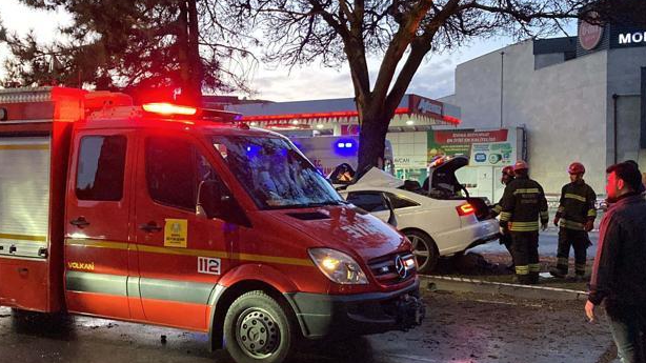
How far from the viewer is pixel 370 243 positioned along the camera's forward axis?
569 centimetres

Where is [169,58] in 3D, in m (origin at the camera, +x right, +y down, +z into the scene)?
(-2.91, -2.34, 13.39)

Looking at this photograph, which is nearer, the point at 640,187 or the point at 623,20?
the point at 640,187

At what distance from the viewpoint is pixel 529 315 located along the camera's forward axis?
328 inches

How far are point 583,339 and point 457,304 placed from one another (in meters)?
2.19

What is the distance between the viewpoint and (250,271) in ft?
18.5

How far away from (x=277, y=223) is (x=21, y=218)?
9.18 ft

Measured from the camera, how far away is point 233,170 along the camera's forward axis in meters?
5.88

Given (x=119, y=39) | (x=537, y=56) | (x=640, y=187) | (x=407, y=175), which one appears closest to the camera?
(x=640, y=187)

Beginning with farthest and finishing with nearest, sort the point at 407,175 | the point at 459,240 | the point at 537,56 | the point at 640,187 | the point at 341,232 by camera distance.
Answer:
the point at 537,56 → the point at 407,175 → the point at 459,240 → the point at 341,232 → the point at 640,187

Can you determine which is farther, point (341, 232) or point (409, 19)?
point (409, 19)

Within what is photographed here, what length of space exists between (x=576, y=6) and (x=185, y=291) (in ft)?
32.2

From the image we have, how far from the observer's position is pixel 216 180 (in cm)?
581

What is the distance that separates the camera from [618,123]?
34.5 metres

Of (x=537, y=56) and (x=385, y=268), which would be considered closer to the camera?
(x=385, y=268)

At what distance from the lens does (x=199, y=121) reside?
21.0 feet

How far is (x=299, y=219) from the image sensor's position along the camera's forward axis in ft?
18.7

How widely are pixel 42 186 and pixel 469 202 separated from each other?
672 centimetres

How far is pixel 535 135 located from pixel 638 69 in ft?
21.9

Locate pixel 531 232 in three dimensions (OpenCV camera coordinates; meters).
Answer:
(2.90, 0.70, 9.94)

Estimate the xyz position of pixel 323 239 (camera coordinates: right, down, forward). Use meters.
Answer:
(0.00, 0.45, 5.49)

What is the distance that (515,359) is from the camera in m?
6.30

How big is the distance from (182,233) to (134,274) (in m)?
0.67
